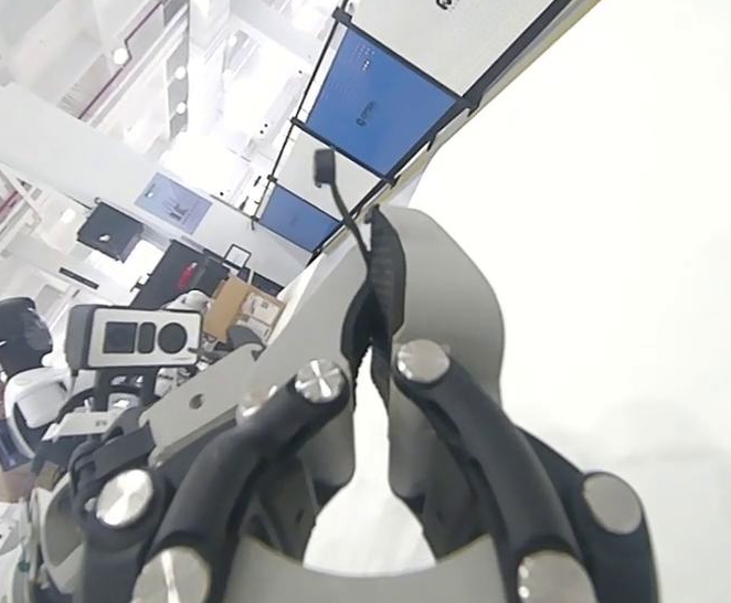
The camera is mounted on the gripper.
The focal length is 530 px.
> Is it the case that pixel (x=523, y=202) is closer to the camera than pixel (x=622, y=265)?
No.
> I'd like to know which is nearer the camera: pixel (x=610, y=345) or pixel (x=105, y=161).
Pixel (x=610, y=345).
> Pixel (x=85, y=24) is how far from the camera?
6.63 meters.
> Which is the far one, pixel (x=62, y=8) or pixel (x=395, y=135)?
Pixel (x=62, y=8).
